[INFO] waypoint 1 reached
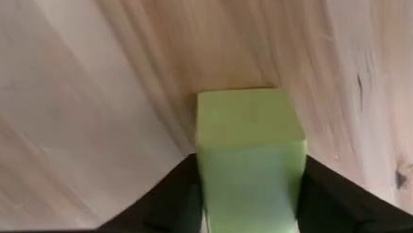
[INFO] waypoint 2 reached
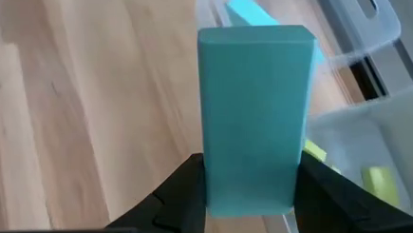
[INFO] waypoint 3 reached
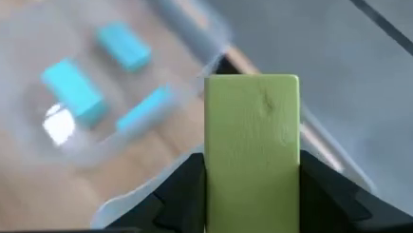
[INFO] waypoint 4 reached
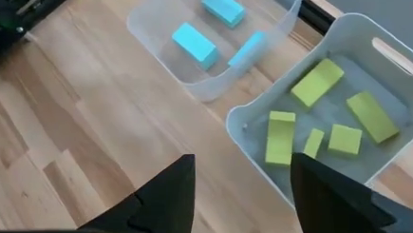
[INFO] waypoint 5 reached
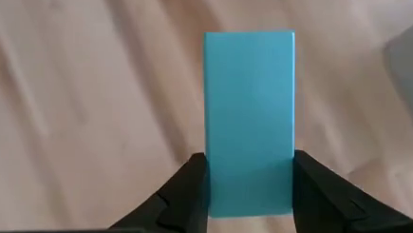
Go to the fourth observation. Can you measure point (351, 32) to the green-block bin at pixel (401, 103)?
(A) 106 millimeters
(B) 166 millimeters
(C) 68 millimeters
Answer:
A
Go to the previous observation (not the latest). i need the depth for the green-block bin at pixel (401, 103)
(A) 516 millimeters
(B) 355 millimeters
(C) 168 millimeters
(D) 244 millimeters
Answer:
B
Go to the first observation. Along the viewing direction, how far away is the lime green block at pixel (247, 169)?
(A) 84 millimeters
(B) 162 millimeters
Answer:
A
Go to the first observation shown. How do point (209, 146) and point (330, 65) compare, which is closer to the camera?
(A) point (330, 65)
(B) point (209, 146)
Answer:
B
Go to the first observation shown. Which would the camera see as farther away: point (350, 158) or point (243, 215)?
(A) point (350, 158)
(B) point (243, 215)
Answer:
A
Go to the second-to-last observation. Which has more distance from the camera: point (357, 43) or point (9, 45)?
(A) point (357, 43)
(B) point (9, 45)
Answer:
B
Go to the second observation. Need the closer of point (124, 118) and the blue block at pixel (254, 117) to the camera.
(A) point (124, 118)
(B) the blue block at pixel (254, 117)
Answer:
B
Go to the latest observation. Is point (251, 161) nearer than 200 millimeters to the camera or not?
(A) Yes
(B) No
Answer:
A
